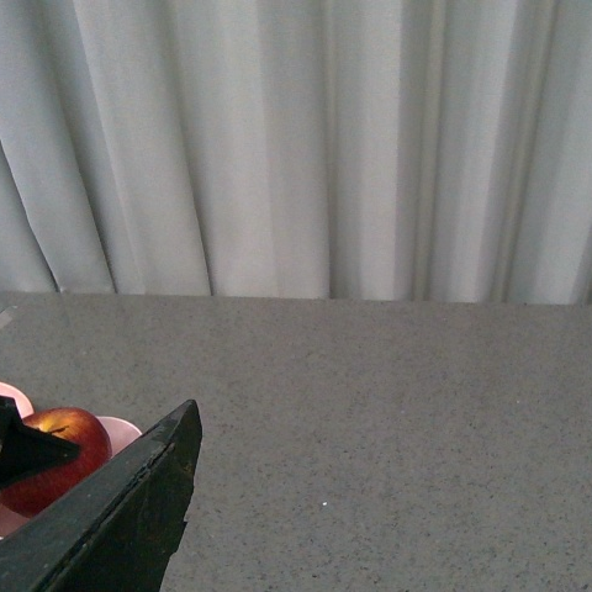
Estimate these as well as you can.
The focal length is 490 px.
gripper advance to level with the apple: 19.7cm
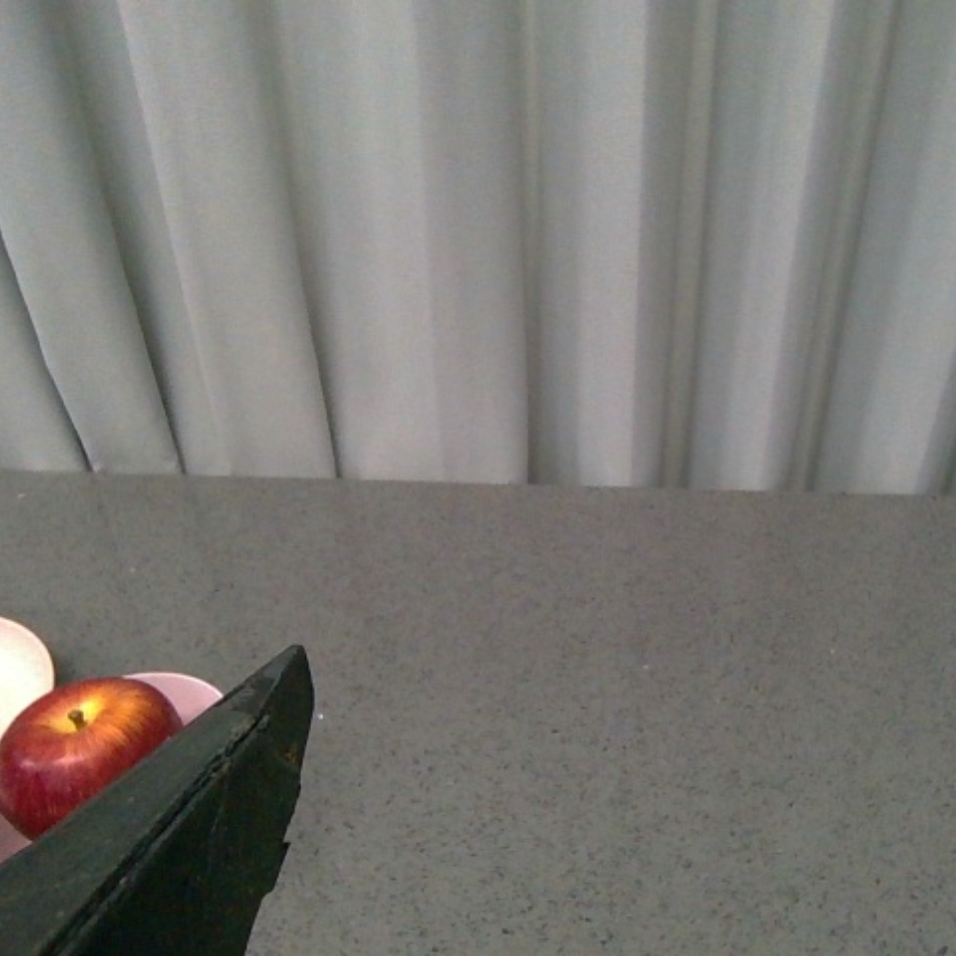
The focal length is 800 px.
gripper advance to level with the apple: 17.5cm
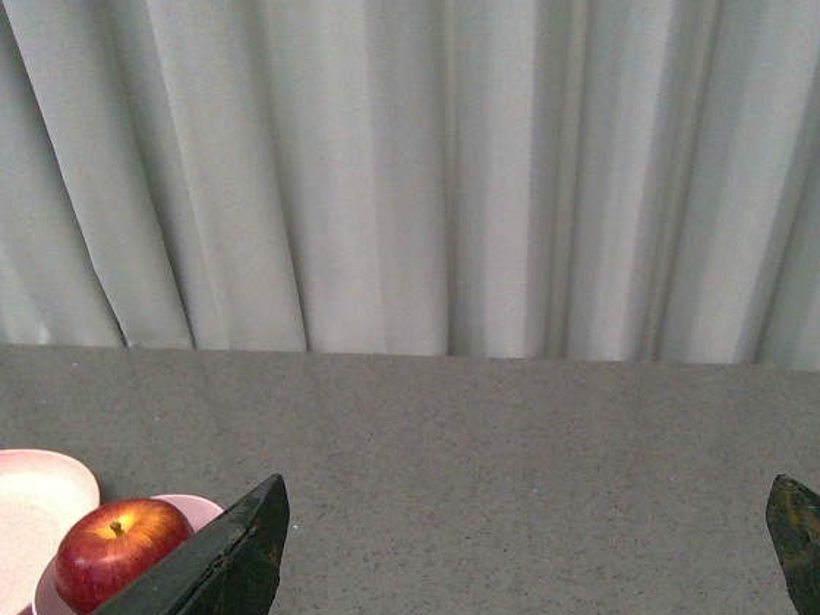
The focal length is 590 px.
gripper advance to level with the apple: 17.3cm
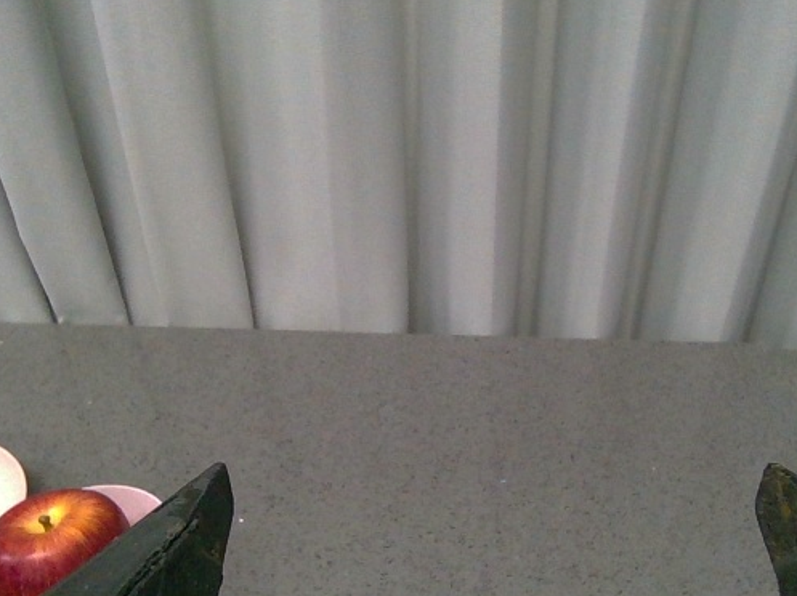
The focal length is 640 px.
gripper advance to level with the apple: 17.0cm
